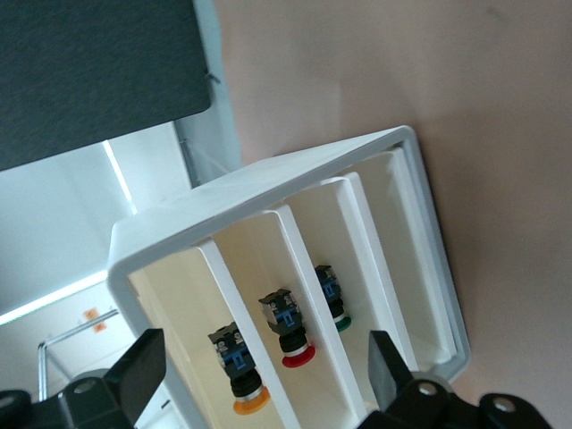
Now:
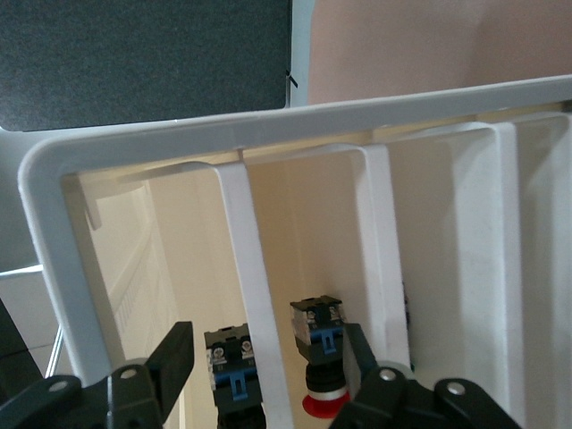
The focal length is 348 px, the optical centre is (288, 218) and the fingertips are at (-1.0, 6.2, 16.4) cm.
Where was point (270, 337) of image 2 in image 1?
[251, 327]
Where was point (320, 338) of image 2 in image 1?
[282, 318]
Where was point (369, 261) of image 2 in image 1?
[297, 268]
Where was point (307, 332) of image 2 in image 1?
[273, 316]
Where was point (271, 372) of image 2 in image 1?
[256, 347]
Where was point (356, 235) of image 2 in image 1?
[286, 254]
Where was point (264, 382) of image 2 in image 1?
[254, 354]
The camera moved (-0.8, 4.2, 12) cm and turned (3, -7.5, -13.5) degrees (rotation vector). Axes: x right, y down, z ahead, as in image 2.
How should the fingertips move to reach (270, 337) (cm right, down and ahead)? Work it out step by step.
Same point in image 1: (251, 327)
Lens distortion: small
Corrected for the turn = (251, 327) rotated by (-3, 7.5, 13.5) degrees = (269, 340)
Disparity in y = 340 − 337 = 3 px, too small to triangulate
Estimated depth ≈ 15.1 cm
Right of the camera = (x − centre x) × depth ÷ focal length = (270 − 288) × 15.1 ÷ 348 = -0.8 cm
Down from the camera = (y − centre y) × depth ÷ focal length = (337 − 218) × 15.1 ÷ 348 = 5.2 cm
From the fingertips = (right, down, depth) − fingertips = (-0.8, 5.2, 15.1) − (-1.0, 6.2, 16.4) = (0.2, -1.0, -1.3) cm
Would the fingertips close on that exact spot? maybe
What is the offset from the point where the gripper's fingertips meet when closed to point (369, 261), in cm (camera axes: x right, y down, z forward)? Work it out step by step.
Same point in image 1: (297, 268)
Lens distortion: small
Corrected for the turn = (297, 268) rotated by (-3, 7.5, 13.5) degrees = (328, 293)
Disparity in x = 328 − 369 = -41 px
Pixels from centre = 328 − 288 = 40 px
Depth = (focal length × move right − pixels from centre × move ahead) ÷ disparity = (348 × (-0.8) − 40 × 12) ÷ (-41) = (-278.4 − 480) ÷ (-41) = -758.4 ÷ (-41) = 18.5 cm
Right of the camera = (x − centre x) × depth ÷ focal length = (369 − 288) × 18.5 ÷ 348 = 4.3 cm
Down from the camera = (y − centre y) × depth ÷ focal length = (261 − 218) × 18.5 ÷ 348 = 2.3 cm
From the fingertips = (right, down, depth) − fingertips = (4.3, 2.3, 18.5) − (-1.0, 6.2, 16.4) = (5.3, -3.9, 2.1) cm
Would the fingertips close on that exact spot? no
